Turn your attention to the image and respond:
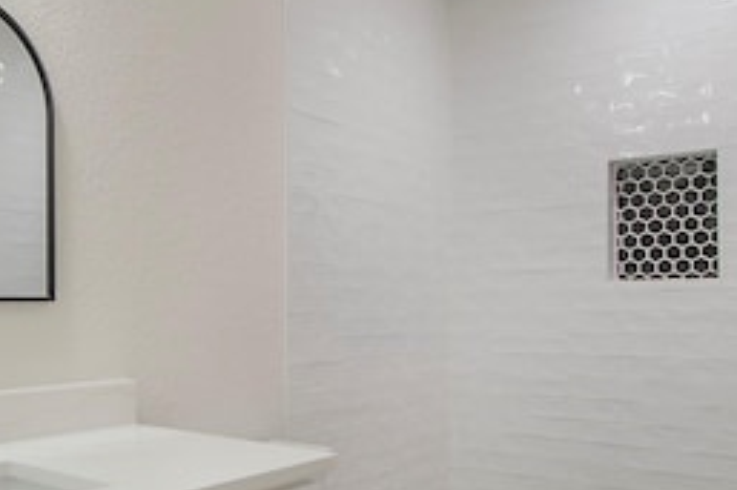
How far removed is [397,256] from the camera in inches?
122

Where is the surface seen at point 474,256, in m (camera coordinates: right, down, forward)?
(0.36, 0.05, 3.39)

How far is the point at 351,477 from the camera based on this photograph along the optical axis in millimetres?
2761

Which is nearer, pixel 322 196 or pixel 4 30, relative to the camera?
pixel 4 30

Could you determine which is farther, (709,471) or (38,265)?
(709,471)

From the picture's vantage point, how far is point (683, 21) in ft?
10.1

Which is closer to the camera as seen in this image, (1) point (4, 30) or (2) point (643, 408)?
(1) point (4, 30)

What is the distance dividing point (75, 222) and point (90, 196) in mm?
74

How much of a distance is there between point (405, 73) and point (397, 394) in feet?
3.64

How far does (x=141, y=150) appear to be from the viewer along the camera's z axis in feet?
6.74

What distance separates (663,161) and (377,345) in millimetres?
1093

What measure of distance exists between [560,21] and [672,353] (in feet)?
3.87

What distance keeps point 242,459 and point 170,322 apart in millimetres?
639

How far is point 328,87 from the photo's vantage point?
2.77m

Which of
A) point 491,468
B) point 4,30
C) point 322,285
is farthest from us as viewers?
point 491,468

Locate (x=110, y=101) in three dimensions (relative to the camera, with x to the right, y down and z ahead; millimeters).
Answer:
(-593, -328, 1970)

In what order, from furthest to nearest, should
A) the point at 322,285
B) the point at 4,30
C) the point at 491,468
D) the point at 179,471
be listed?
the point at 491,468 > the point at 322,285 > the point at 4,30 > the point at 179,471

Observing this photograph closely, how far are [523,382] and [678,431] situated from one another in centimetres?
51

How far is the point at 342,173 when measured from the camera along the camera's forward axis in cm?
282

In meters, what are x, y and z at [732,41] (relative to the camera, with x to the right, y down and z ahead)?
(1.07, -0.61, 2.99)

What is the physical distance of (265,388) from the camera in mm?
2432

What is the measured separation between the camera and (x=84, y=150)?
6.22 ft

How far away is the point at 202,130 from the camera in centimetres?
224
